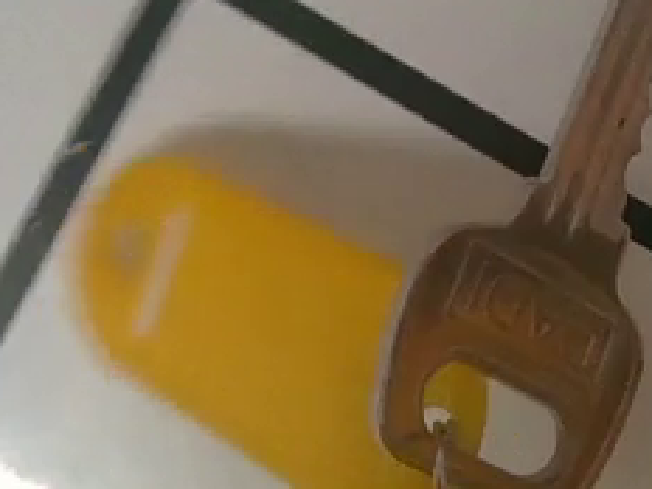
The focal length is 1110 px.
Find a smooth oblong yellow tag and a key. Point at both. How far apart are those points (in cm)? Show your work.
Smooth oblong yellow tag: pixel (229, 302), depth ≈ 11.0 cm
Key: pixel (510, 302), depth ≈ 9.6 cm
Offset across the image ≈ 2.7 cm
Depth offset = 11.0 - 9.6 = 1.4 cm
Total distance = sqrt(offset across the image^2 + depth offset^2) = sqrt(2.7^2 + 1.4^2) = 3.0 cm
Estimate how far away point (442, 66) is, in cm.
11.2
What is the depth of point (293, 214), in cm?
11.3
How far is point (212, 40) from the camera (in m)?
0.11
